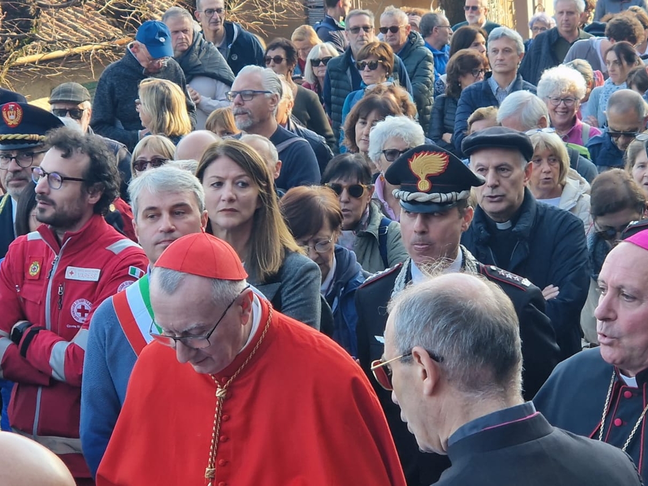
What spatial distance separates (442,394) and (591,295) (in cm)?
386

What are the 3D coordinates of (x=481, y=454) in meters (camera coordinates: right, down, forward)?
(0.39, 0.52, 2.57)

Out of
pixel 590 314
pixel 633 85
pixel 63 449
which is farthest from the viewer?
pixel 633 85

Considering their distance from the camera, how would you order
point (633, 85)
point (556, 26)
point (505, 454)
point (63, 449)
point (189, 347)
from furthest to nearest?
point (556, 26), point (633, 85), point (63, 449), point (189, 347), point (505, 454)

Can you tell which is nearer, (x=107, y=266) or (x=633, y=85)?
(x=107, y=266)

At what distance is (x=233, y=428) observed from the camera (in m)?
3.66

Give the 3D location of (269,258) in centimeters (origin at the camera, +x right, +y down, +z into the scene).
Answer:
(-24, 7, 465)

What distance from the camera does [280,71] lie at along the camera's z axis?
1086 centimetres

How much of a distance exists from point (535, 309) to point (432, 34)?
9064 mm

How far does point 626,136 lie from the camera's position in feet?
26.8

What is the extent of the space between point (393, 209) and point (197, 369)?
3454 millimetres

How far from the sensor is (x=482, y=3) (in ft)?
48.8

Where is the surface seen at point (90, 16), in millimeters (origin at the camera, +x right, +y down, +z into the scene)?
(-4125, -3990, 18761)

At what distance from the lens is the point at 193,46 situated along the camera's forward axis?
1006cm

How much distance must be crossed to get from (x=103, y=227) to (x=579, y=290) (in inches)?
93.5

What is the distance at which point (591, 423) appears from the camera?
12.5 feet

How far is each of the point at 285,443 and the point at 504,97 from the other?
637 centimetres

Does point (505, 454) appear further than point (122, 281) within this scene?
No

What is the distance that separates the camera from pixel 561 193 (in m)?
6.77

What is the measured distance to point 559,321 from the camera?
17.1 feet

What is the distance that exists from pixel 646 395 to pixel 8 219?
13.5 ft

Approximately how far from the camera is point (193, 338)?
11.4ft

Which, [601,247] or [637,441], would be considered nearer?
[637,441]
